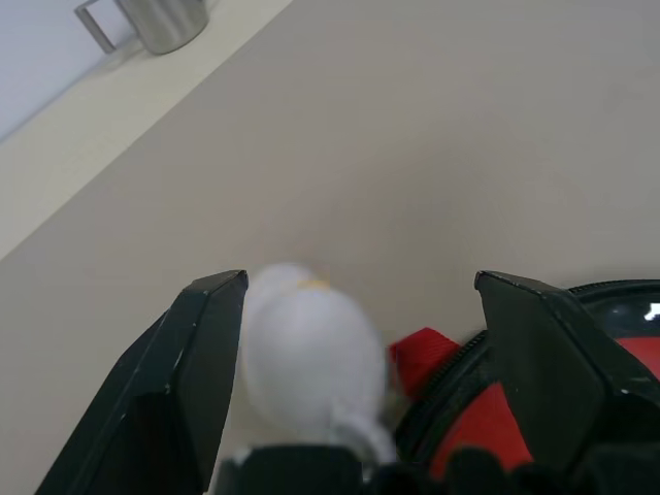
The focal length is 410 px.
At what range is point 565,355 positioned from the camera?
67mm

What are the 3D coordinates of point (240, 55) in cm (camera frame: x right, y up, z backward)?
(-7.9, 17.5, -35.9)

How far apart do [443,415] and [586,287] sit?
65 mm

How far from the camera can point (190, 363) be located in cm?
6.5

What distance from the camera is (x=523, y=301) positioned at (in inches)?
3.27

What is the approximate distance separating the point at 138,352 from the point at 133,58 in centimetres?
48.9

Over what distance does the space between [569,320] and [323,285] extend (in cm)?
12.1

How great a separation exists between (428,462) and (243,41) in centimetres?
37.6

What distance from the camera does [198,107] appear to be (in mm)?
330

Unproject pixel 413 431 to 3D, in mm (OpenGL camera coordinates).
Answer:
(27, -59, -132)

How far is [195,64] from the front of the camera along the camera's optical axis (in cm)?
38.4

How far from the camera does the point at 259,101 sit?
0.30 metres

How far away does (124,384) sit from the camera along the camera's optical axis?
0.203 ft

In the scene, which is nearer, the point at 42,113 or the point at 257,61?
the point at 257,61

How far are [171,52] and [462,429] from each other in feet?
1.47

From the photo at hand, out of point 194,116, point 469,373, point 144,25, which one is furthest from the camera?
point 144,25

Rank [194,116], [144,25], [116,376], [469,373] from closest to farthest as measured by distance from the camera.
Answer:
[116,376], [469,373], [194,116], [144,25]

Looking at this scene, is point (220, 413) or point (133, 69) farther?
point (133, 69)

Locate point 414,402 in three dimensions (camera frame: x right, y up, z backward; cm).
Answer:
(2.9, -5.2, -14.0)

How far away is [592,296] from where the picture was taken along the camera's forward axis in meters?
0.13

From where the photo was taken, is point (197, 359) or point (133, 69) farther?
point (133, 69)

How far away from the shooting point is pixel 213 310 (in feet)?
0.25

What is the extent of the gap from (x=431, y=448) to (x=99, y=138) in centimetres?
37.6
